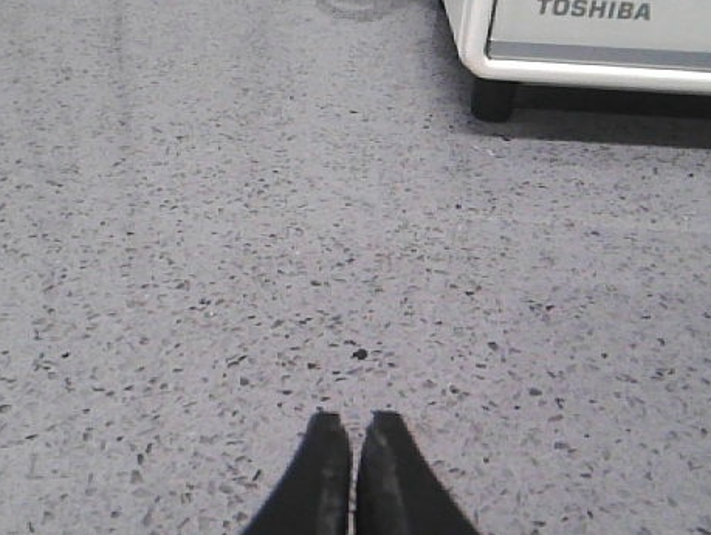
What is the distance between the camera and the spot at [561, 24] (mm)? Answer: 276 millimetres
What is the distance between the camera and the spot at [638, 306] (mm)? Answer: 218 millimetres
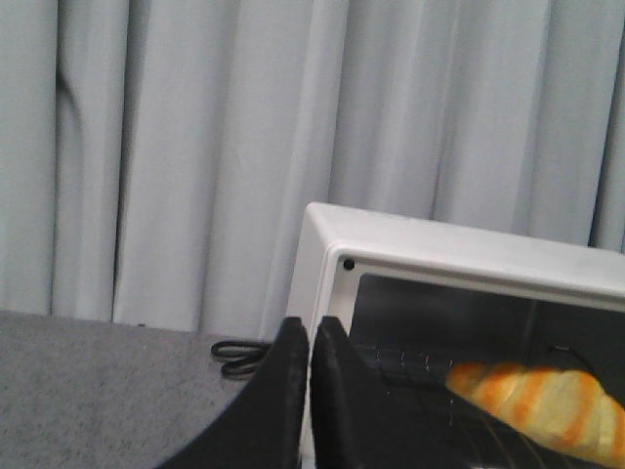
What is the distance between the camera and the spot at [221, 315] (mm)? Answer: 641 millimetres
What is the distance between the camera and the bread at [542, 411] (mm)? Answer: 348 millimetres
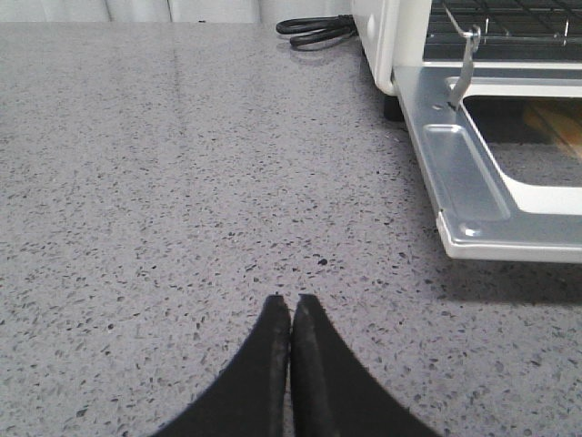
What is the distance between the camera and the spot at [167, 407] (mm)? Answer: 145 millimetres
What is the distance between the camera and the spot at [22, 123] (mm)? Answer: 322 millimetres
